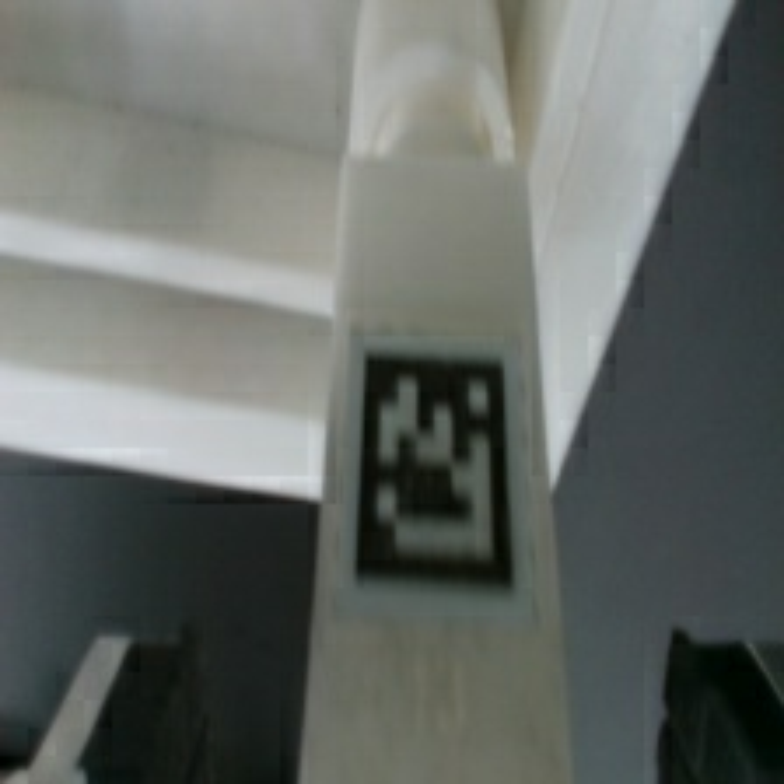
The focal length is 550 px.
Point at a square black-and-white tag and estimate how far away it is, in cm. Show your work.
Location: (435, 470)
Edge pixels: (348, 476), (523, 476)
Size in the image = 523 − 348 = 175 px
Actual size ≈ 2.4 cm
Depth = focal length × actual size ÷ size in the image = 550 × 2.4 ÷ 175 = 7.5 cm
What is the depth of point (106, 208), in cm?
12.2
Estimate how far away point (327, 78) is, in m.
0.132
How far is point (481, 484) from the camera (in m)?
0.077
